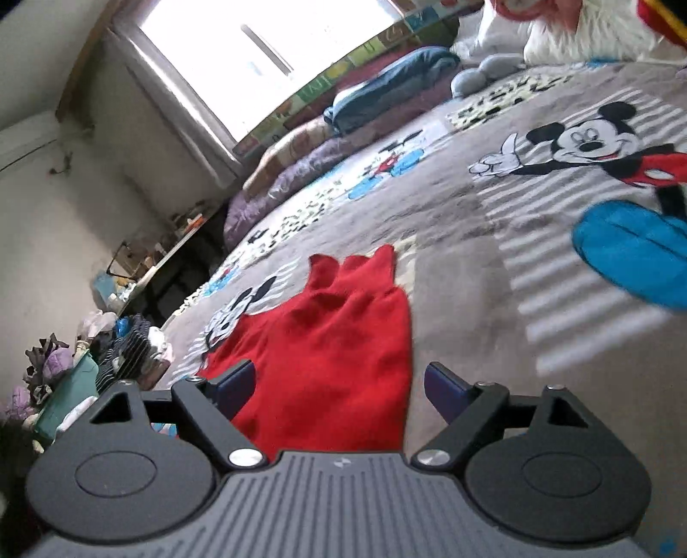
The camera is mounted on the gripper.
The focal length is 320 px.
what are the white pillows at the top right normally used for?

resting your head on

What's the straight distance from the surface at (314, 321) over to the surface at (254, 34)? Use cm. Return JSON.

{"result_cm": 187.9}

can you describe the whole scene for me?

a dark two-fingered gripper is over a bed covered with a grey mickey mouse blanket, with a red piece of cloth lying in front of it. folded and rolled bedding sits along the far side under a bright window. there's a cluttered desk and a pile of clothes off to the left.

What's the as-the-crow-flies distance from the surface at (228, 344) to the surface at (151, 365)? Use cm. Return JSON.

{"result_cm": 33.4}

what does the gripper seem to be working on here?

handling or folding a red garment

The blue quilt at (387, 95) from the surface at (487, 503), distance? Use cm. Return JSON.

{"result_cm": 123.8}

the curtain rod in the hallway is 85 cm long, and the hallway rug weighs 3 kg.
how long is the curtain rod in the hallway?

the curtain rod in the hallway is 85 cm long.

